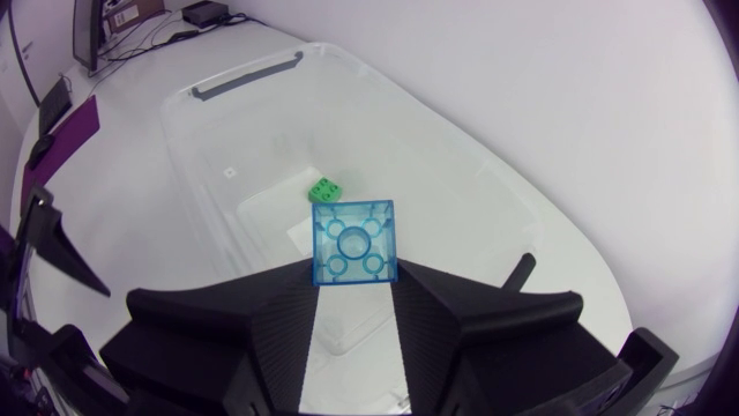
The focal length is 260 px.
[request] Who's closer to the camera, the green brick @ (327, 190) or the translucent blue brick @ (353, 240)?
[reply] the translucent blue brick
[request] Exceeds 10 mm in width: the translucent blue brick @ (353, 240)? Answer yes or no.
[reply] yes
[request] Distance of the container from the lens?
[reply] 219 mm
